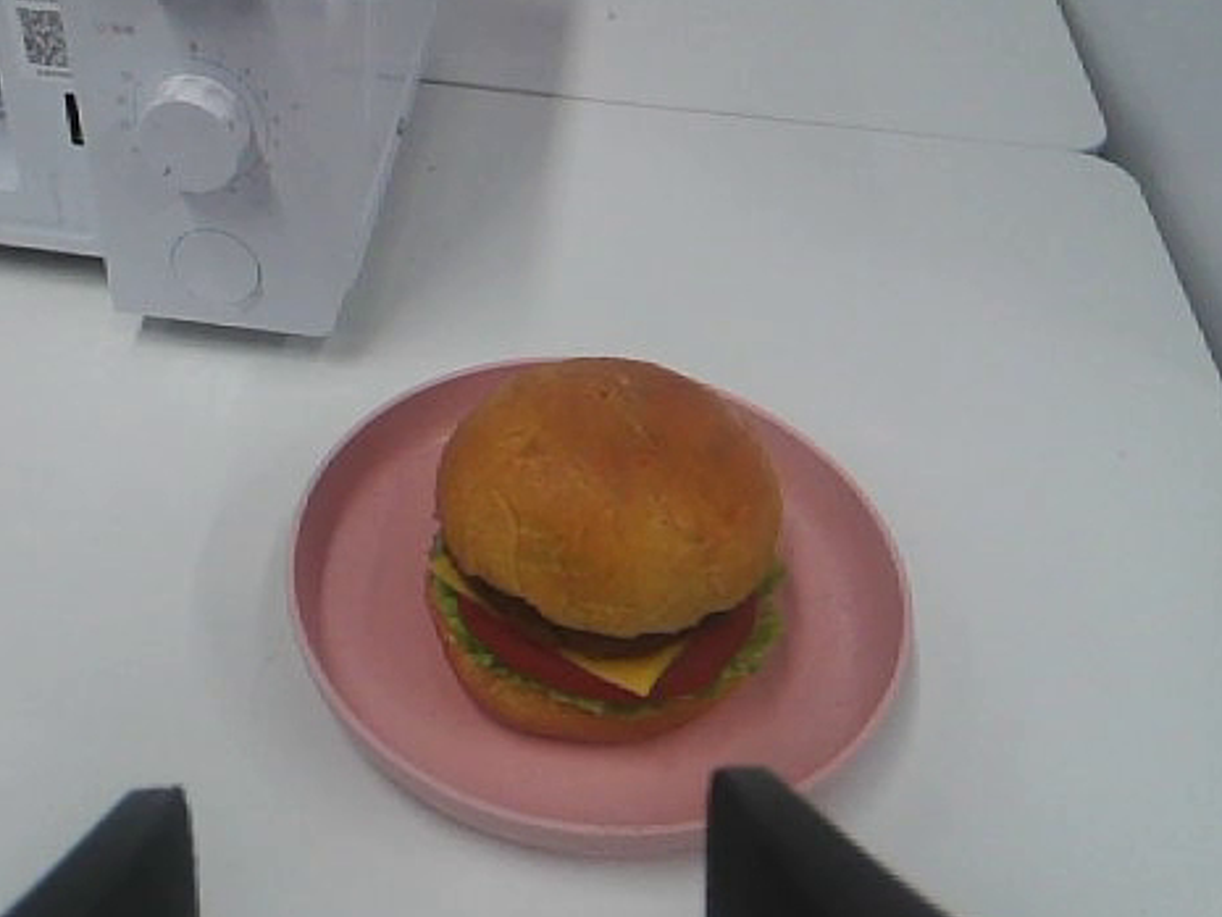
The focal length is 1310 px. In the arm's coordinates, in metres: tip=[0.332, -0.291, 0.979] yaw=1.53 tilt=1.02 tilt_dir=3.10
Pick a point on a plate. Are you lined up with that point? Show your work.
Plate: pixel (361, 655)
Spot straight below the gripper: below the picture
Error right in the picture: about -0.018 m
Error up in the picture: about 0.184 m
Picture right, in the arm's axes = (cos(yaw), sin(yaw)) = (cos(1.53), sin(1.53)) = (0.041, 0.999)
Picture up, in the arm's axes = (-sin(yaw), cos(yaw)) = (-0.999, 0.041)
Move = error right * picture right + error up * picture up = -0.018 * (0.041, 0.999) + 0.184 * (-0.999, 0.041) = (-0.185, -0.010) m
Goal = tip + move = (0.332, -0.291) + (-0.185, -0.010) = (0.147, -0.301) m
Distance to move = sqrt((-0.185)^2 + (-0.010)^2) = 0.185 m
Lined up (within 0.02 m)? 0.185 >= 0.02, so no
